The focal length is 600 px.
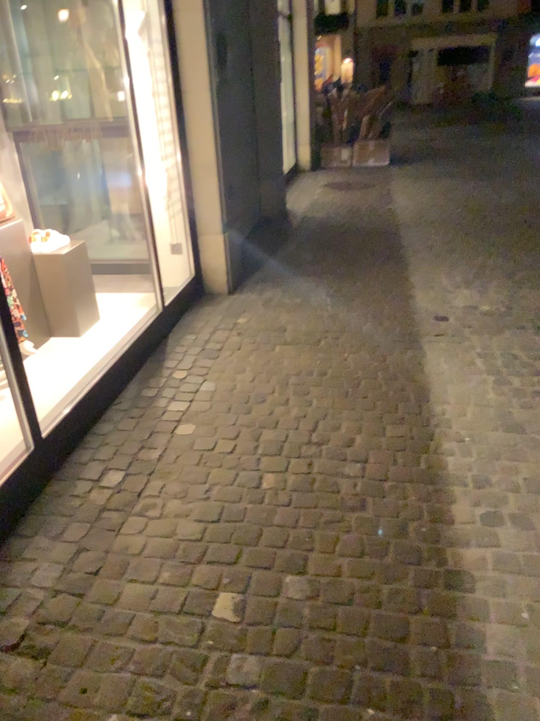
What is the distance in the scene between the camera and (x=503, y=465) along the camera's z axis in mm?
2299

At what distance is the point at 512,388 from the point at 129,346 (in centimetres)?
195

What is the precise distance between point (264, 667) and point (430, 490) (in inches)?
36.5

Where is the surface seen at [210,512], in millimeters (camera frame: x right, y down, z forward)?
(-205, 565, 2107)

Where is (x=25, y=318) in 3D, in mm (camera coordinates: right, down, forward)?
(-1307, -184, 3195)

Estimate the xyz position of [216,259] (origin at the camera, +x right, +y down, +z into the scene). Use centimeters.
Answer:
(-36, -65, 414)

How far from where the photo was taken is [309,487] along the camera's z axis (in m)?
2.22

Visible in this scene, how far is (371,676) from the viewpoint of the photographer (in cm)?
150

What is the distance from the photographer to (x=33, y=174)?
440 cm

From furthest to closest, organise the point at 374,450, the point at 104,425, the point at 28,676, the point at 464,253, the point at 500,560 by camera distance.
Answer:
the point at 464,253, the point at 104,425, the point at 374,450, the point at 500,560, the point at 28,676

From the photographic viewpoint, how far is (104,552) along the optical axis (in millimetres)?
1941

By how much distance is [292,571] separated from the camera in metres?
1.84

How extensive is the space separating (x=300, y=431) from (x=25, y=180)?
121 inches

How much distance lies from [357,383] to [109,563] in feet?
4.91

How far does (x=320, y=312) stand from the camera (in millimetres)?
3826

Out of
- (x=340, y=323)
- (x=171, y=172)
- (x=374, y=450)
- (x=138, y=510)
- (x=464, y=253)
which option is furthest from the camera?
(x=464, y=253)

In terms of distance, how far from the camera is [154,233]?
136 inches

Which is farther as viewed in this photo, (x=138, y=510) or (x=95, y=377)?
(x=95, y=377)

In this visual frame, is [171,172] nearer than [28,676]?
No

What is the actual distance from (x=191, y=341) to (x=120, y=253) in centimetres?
163

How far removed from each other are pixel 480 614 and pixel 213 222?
304 cm

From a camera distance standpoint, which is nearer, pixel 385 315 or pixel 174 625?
pixel 174 625

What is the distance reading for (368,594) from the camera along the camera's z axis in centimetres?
175
